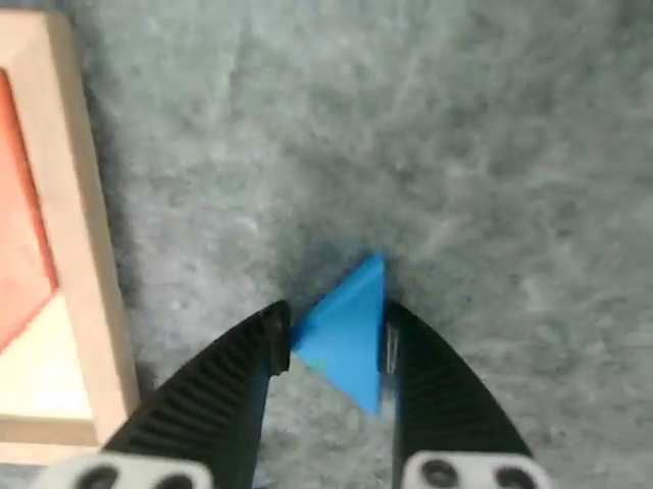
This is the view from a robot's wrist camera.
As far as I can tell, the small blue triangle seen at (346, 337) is 112 mm from the camera.
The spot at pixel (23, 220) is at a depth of 100 mm.
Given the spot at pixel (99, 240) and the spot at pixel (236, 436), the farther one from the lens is the spot at pixel (99, 240).
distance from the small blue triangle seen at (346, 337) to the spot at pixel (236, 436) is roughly 38 mm
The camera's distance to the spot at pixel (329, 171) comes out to 101 mm.
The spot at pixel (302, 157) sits 100 mm from the camera.
